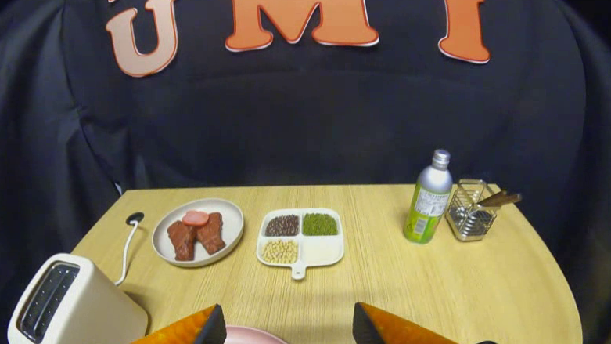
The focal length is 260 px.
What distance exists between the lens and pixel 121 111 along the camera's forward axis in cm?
71.5

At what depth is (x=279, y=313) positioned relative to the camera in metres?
0.30

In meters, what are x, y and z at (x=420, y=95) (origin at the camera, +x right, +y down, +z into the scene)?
(0.283, -0.225, 0.565)

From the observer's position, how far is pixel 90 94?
65.5cm

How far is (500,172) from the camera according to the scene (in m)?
0.61

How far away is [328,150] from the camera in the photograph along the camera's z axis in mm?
686

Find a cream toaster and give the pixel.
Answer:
[75,309]

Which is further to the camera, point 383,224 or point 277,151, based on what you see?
point 277,151

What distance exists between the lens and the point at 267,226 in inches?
18.88

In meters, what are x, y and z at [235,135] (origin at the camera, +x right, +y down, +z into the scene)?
(-0.195, -0.124, 0.705)

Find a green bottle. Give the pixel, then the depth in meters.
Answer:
(429, 207), 0.379 meters

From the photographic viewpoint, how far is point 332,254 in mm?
405

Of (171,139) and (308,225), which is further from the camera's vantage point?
(171,139)

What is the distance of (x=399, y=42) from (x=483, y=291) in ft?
1.97

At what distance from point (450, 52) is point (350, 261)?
0.59 meters

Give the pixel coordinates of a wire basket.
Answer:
(472, 211)

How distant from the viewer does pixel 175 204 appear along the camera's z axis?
0.58 metres

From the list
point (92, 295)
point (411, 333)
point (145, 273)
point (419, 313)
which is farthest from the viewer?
point (145, 273)

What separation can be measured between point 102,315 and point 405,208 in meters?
0.60

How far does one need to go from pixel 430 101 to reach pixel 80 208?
3.961 feet
